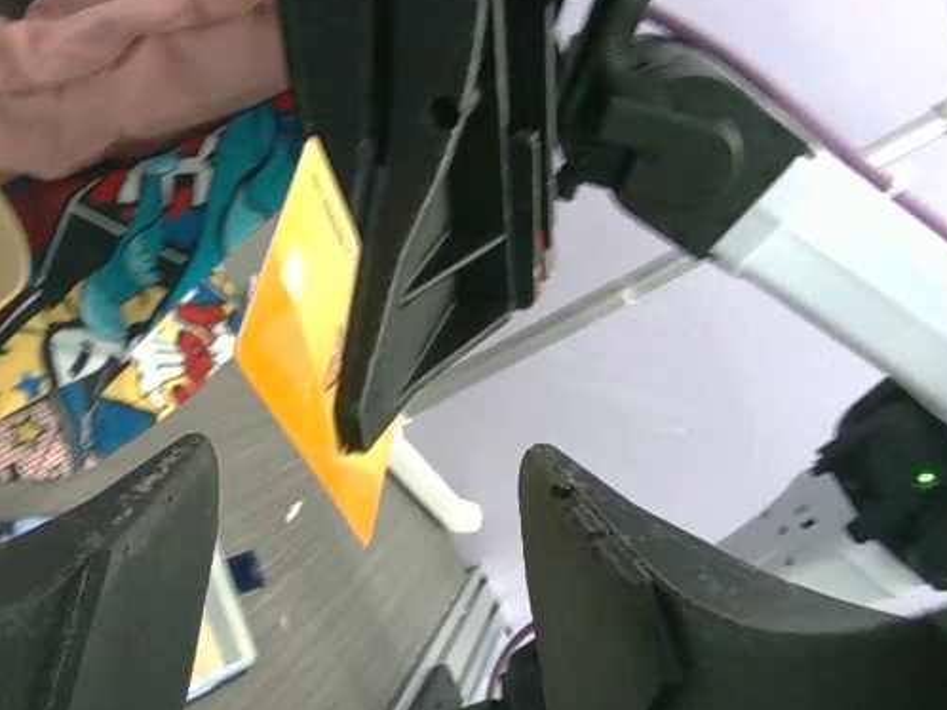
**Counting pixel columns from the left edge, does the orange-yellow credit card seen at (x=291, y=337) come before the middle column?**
yes

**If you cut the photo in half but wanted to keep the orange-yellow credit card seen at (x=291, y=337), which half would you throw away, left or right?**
right

